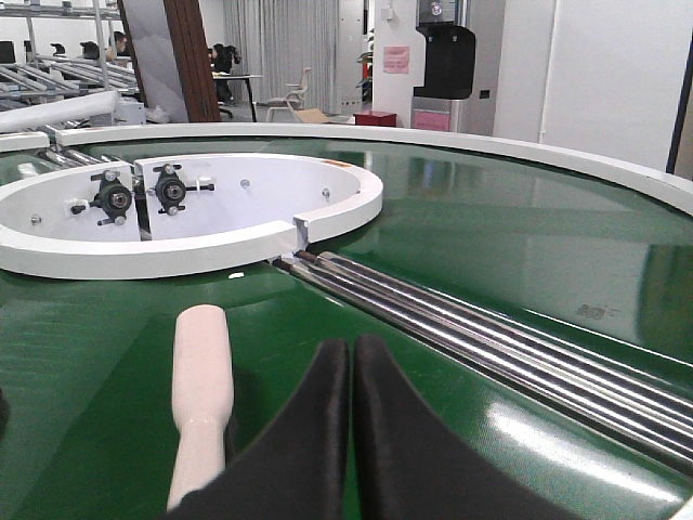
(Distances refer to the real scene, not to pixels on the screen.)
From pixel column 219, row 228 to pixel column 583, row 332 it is 836 millimeters.
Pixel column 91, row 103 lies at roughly 1850 millimeters from the camera.
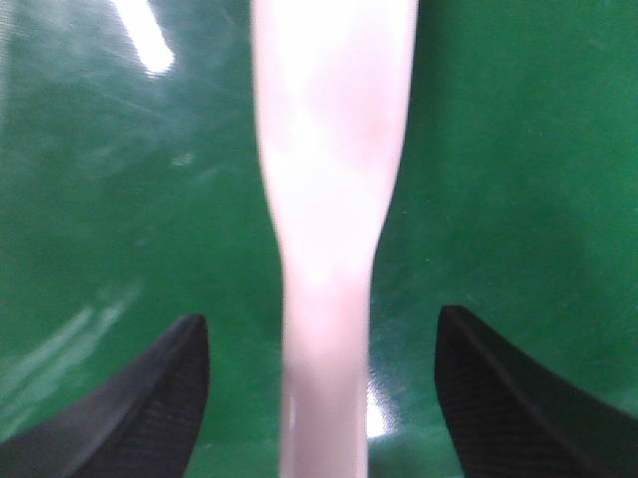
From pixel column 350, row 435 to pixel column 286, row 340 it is 32 millimeters.
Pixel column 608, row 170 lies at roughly 197 millimeters from the camera.
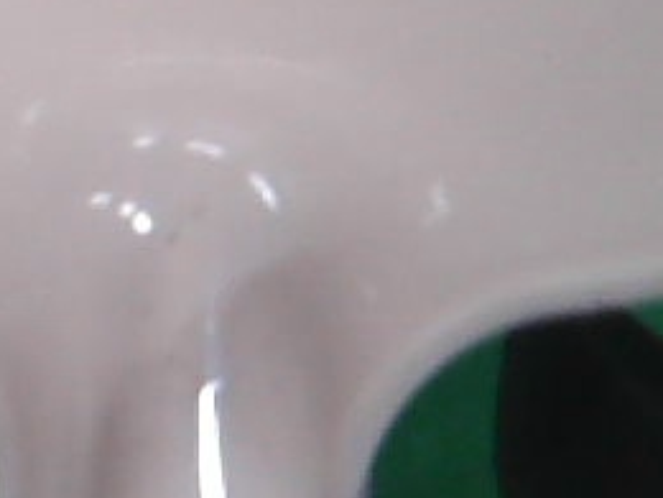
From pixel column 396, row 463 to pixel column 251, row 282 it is 97 millimeters.
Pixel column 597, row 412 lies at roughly 103 millimeters from the camera.
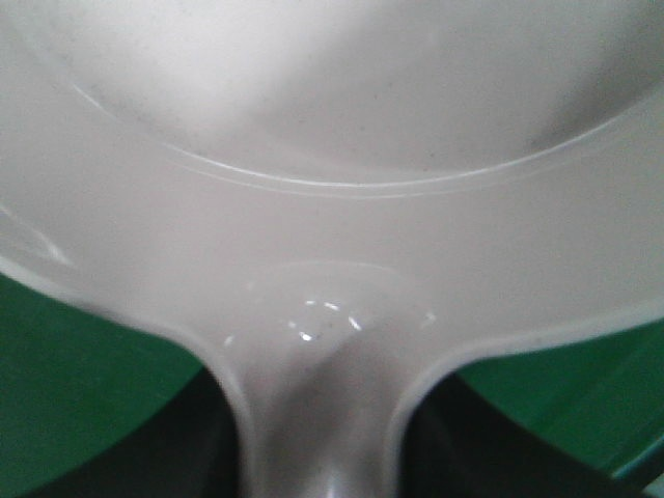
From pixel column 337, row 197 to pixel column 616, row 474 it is 155 millimeters.
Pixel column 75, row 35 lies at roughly 117 millimeters from the camera.
